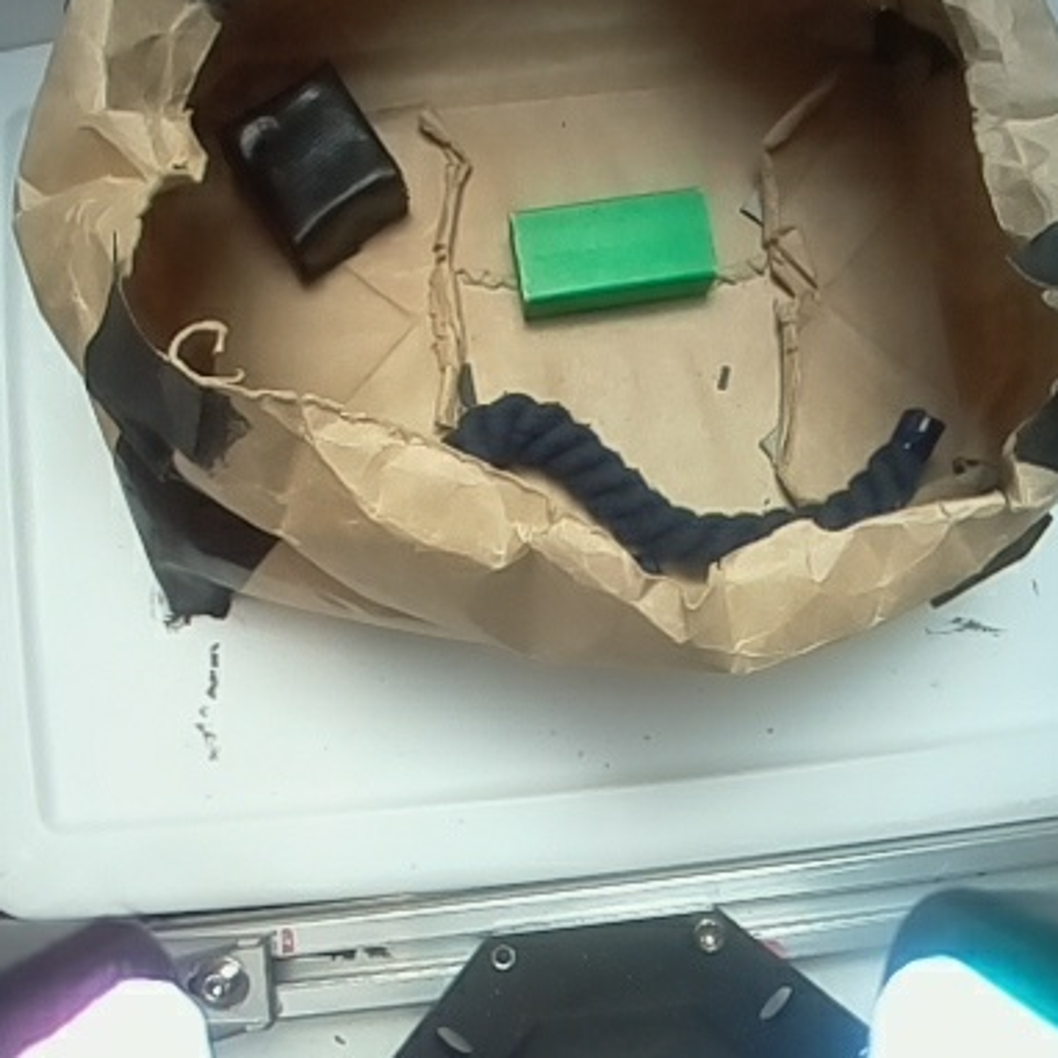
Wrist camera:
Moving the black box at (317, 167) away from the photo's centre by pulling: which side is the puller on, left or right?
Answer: left
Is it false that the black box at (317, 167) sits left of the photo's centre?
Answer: no
